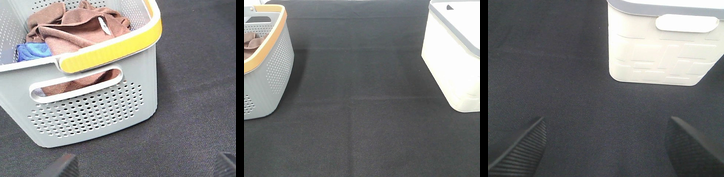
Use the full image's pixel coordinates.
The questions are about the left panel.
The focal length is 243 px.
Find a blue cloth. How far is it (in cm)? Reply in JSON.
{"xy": [32, 50], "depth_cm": 48.2}
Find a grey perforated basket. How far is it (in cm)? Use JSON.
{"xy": [91, 108], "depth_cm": 36.7}
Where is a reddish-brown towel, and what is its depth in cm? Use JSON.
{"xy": [82, 25], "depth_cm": 50.8}
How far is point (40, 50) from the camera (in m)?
0.488
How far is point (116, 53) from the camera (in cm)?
29.8
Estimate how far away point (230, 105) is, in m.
0.450
